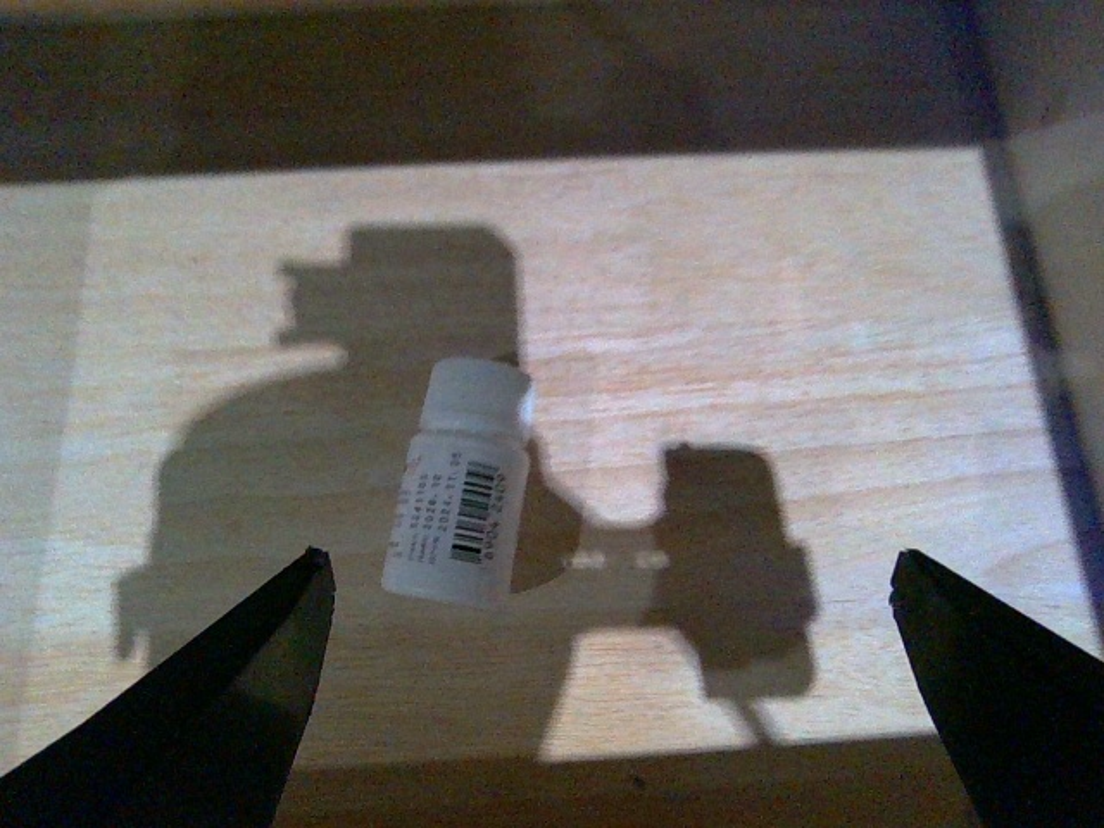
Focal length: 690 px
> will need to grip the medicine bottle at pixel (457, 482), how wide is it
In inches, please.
Around 1.1in
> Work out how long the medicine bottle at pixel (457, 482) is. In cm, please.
Around 5.6cm
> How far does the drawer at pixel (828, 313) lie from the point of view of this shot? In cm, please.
Around 19.8cm
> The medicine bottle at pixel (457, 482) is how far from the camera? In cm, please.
Around 15.3cm
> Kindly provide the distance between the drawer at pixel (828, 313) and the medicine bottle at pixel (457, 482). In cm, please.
Around 11.9cm
